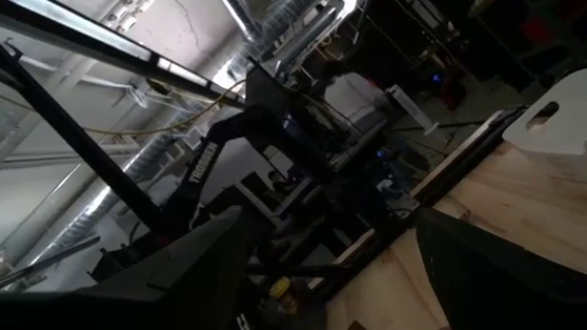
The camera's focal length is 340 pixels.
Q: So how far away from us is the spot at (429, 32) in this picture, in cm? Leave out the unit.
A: 451.7
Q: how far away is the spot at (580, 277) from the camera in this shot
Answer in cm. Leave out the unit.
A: 6.0
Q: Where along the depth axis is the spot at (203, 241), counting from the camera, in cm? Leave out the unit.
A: 8.0
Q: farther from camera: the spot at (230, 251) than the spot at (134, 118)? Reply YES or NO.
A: NO
